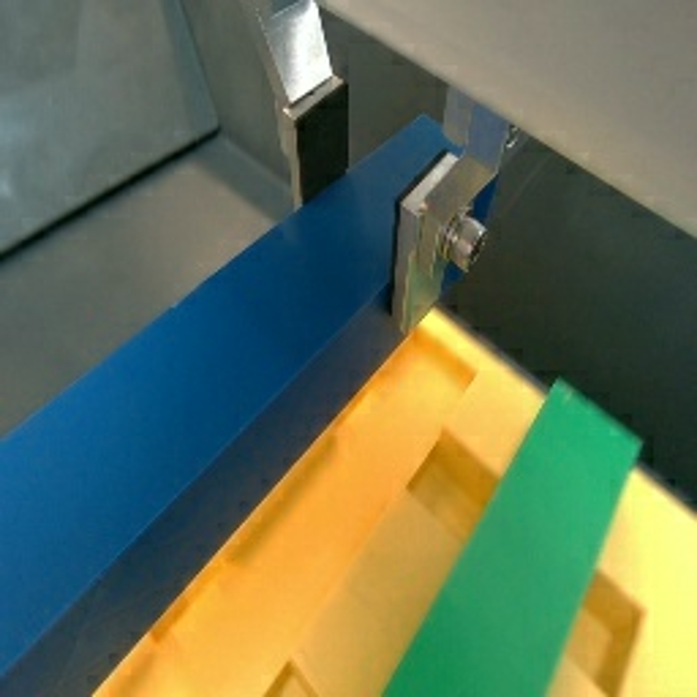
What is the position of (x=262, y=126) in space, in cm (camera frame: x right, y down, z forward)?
(-7.2, -15.4, 39.3)

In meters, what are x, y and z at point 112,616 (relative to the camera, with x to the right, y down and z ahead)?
(-0.051, 0.045, 0.093)

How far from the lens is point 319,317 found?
0.384 feet

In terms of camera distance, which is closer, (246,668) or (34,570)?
(34,570)

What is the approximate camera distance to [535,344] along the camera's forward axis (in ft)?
0.93

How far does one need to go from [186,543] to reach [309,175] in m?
0.09

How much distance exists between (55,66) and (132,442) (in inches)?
14.71

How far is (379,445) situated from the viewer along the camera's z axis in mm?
208

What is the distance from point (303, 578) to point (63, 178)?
1.090ft

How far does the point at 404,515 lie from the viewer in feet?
0.60

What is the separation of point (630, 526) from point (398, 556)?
0.10m

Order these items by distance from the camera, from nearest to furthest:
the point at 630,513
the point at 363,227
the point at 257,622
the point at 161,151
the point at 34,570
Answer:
1. the point at 34,570
2. the point at 363,227
3. the point at 257,622
4. the point at 630,513
5. the point at 161,151

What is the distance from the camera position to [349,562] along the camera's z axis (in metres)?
0.17

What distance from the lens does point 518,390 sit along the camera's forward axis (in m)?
0.22

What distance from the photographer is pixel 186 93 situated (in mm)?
411

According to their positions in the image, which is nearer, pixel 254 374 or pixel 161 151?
pixel 254 374

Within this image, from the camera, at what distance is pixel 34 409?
26.3cm

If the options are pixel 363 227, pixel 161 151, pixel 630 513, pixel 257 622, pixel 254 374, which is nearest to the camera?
pixel 254 374

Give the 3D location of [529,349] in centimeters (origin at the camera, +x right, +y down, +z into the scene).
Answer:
(12.8, 0.1, 28.7)

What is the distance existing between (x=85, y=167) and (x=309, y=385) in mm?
347

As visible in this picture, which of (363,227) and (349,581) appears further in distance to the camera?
(349,581)

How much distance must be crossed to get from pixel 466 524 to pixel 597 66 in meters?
0.18

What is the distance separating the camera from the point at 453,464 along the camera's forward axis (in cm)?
21.2
